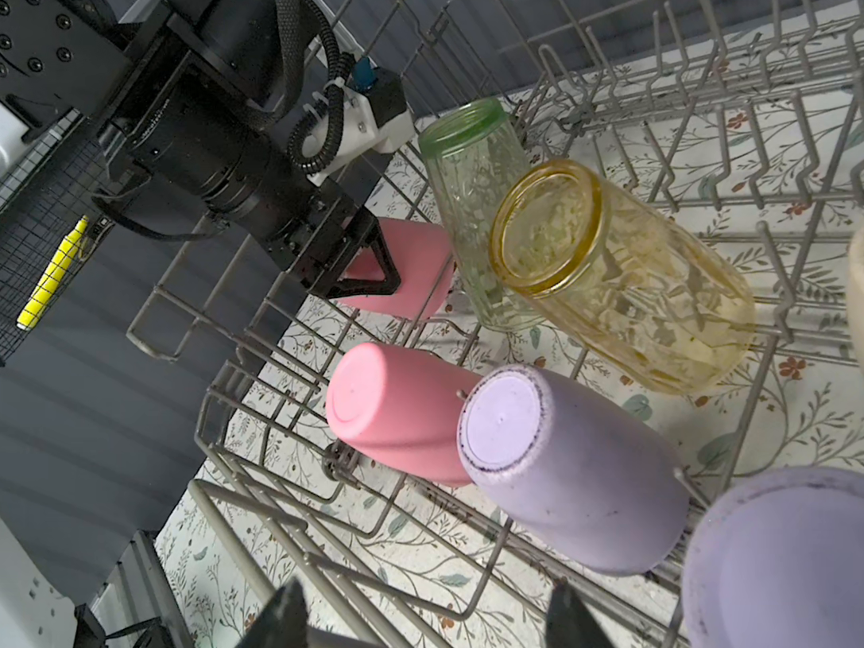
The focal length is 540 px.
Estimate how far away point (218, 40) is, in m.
0.284
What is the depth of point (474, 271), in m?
0.380
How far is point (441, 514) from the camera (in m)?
0.418
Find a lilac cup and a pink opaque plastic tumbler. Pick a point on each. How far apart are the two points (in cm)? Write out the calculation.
Lilac cup: pixel (555, 452), depth ≈ 21.1 cm
Pink opaque plastic tumbler: pixel (391, 396), depth ≈ 31.5 cm
Difference across the image ≈ 7.2 cm
Depth difference = 31.5 - 21.1 = 10.4 cm
Total distance = sqrt(difference across the image^2 + depth difference^2) = sqrt(7.2^2 + 10.4^2) = 12.6 cm
